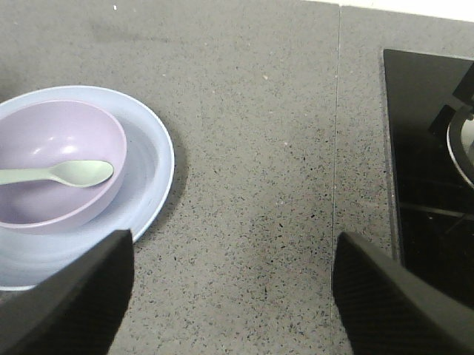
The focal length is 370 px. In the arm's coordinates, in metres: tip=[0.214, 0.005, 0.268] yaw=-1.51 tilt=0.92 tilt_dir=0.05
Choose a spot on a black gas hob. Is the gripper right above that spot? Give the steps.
Black gas hob: at (438, 195)
Going straight down, the gripper lands at: (229, 334)
Error right in the image ~ 0.207 m
Error up in the image ~ 0.131 m
Image right, in the arm's axes = (cos(yaw), sin(yaw)) = (cos(-1.51), sin(-1.51)) = (0.061, -0.998)
Image up, in the arm's axes = (-sin(yaw), cos(yaw)) = (0.998, 0.061)
Move = error right * image right + error up * image up = 0.207 * (0.061, -0.998) + 0.131 * (0.998, 0.061) = (0.143, -0.199) m
New position = tip + move = (0.214, 0.005) + (0.143, -0.199) = (0.357, -0.194) m
Length of the move = sqrt(0.143**2 + (-0.199)**2) = 0.245 m
Lined up (within 0.02 m)? 0.245 >= 0.02, so no
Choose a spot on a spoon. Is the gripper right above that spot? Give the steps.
Spoon: at (71, 173)
Going straight down, the gripper lands at: (229, 334)
Error right in the image ~ -0.150 m
Error up in the image ~ 0.134 m
Image right, in the arm's axes = (cos(yaw), sin(yaw)) = (cos(-1.51), sin(-1.51)) = (0.061, -0.998)
Image up, in the arm's axes = (-sin(yaw), cos(yaw)) = (0.998, 0.061)
Move = error right * image right + error up * image up = -0.150 * (0.061, -0.998) + 0.134 * (0.998, 0.061) = (0.125, 0.158) m
New position = tip + move = (0.214, 0.005) + (0.125, 0.158) = (0.339, 0.163) m
Length of the move = sqrt(0.125**2 + 0.158**2) = 0.201 m
Lined up (within 0.02 m)? 0.201 >= 0.02, so no
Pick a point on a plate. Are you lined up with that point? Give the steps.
Plate: at (30, 258)
Going straight down, the gripper lands at: (229, 334)
Error right in the image ~ -0.172 m
Error up in the image ~ 0.060 m
Image right, in the arm's axes = (cos(yaw), sin(yaw)) = (cos(-1.51), sin(-1.51)) = (0.061, -0.998)
Image up, in the arm's axes = (-sin(yaw), cos(yaw)) = (0.998, 0.061)
Move = error right * image right + error up * image up = -0.172 * (0.061, -0.998) + 0.060 * (0.998, 0.061) = (0.049, 0.175) m
New position = tip + move = (0.214, 0.005) + (0.049, 0.175) = (0.263, 0.180) m
Length of the move = sqrt(0.049**2 + 0.175**2) = 0.182 m
Lined up (within 0.02 m)? 0.182 >= 0.02, so no
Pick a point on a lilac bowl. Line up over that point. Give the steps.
Lilac bowl: at (43, 134)
Going straight down, the gripper lands at: (229, 334)
Error right in the image ~ -0.187 m
Error up in the image ~ 0.178 m
Image right, in the arm's axes = (cos(yaw), sin(yaw)) = (cos(-1.51), sin(-1.51)) = (0.061, -0.998)
Image up, in the arm's axes = (-sin(yaw), cos(yaw)) = (0.998, 0.061)
Move = error right * image right + error up * image up = -0.187 * (0.061, -0.998) + 0.178 * (0.998, 0.061) = (0.166, 0.197) m
New position = tip + move = (0.214, 0.005) + (0.166, 0.197) = (0.380, 0.202) m
Length of the move = sqrt(0.166**2 + 0.197**2) = 0.258 m
Lined up before the move (within 0.02 m)? 0.258 >= 0.02, so no
